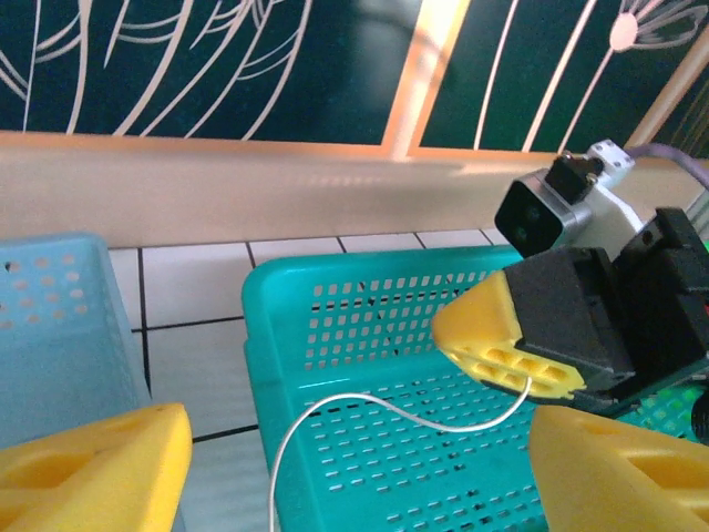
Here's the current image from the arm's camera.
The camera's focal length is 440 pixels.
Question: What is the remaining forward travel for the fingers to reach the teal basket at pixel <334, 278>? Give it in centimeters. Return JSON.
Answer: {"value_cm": 19.0}

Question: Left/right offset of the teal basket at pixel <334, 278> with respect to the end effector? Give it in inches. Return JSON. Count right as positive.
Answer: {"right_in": -0.6}

